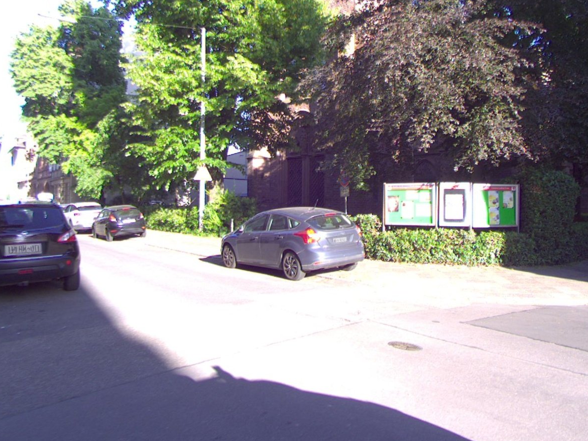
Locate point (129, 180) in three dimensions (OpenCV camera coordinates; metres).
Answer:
(-11.64, -2.68, 34.69)

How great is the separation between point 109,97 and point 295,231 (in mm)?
28487

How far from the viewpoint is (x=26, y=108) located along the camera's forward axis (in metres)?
40.9

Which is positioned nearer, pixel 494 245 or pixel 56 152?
pixel 494 245

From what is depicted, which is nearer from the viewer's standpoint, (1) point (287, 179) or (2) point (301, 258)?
(2) point (301, 258)

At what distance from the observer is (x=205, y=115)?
82.6 ft

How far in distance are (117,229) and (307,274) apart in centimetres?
1273

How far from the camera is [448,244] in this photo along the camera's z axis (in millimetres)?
12521

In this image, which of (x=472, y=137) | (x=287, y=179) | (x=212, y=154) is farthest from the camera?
(x=287, y=179)

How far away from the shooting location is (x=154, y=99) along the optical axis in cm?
2211

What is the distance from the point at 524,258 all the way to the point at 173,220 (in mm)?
17478

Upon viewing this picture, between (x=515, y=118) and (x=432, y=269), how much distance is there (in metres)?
5.26

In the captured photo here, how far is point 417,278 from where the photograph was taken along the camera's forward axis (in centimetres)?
1014

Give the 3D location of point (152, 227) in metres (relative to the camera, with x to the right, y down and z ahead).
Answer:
(-7.91, 0.36, 27.54)

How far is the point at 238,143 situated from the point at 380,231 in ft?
48.3

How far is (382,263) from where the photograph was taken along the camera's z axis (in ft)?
40.8

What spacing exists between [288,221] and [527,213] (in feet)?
21.2

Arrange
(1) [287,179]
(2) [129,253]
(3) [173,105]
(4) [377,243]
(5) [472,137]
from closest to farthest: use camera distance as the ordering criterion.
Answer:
(5) [472,137]
(4) [377,243]
(2) [129,253]
(3) [173,105]
(1) [287,179]

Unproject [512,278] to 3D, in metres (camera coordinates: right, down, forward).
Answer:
(4.46, 1.15, 10.22)

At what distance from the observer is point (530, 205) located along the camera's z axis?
41.5 feet

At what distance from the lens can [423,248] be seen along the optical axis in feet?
41.7

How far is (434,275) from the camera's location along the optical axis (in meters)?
10.7
